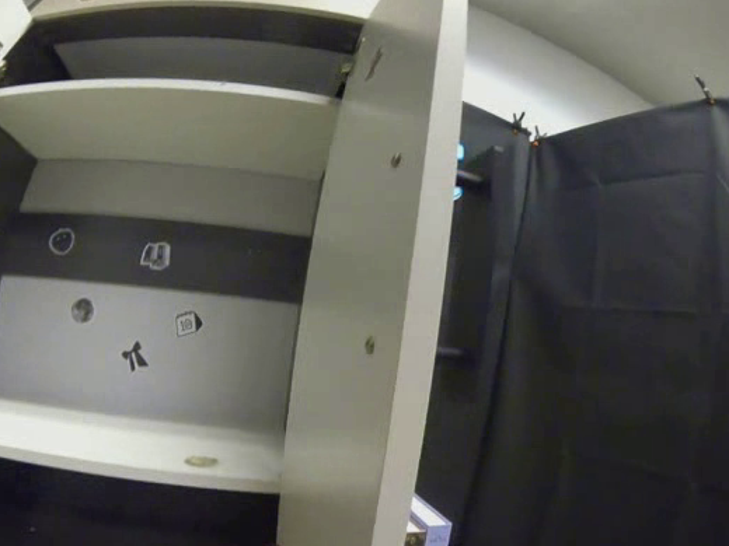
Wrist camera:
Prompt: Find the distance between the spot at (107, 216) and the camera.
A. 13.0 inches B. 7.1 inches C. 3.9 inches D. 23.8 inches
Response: D

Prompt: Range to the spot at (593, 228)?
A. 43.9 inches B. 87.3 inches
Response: A

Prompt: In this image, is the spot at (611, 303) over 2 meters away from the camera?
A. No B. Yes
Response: A

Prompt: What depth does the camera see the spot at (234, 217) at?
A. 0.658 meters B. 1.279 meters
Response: A

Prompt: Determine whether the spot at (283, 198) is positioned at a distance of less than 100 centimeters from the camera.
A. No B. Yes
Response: B

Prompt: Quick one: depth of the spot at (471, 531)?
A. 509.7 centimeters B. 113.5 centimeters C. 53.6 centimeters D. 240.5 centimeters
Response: B

